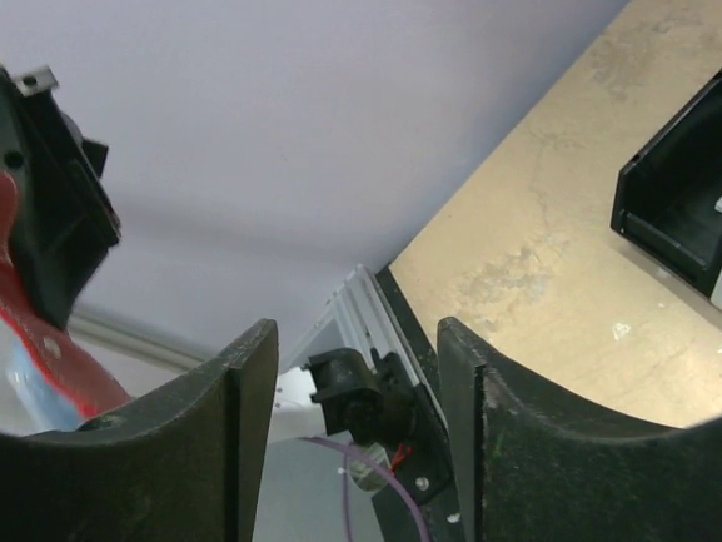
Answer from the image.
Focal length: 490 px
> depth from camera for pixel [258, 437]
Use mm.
~121 mm
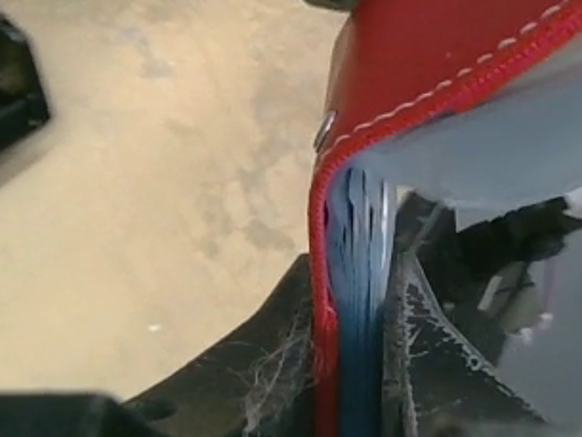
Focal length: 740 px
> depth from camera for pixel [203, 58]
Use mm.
~685 mm
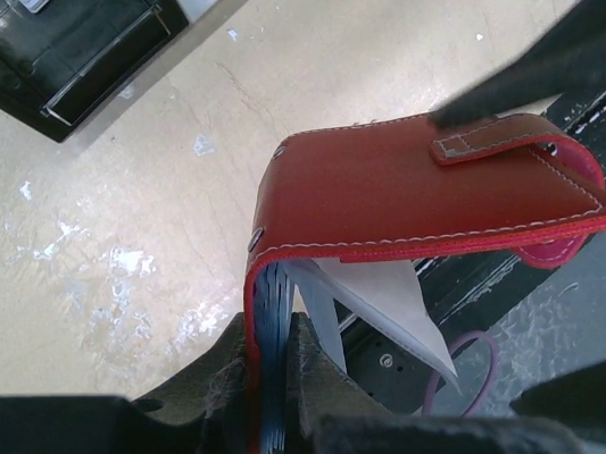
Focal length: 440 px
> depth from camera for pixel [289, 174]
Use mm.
~133 mm
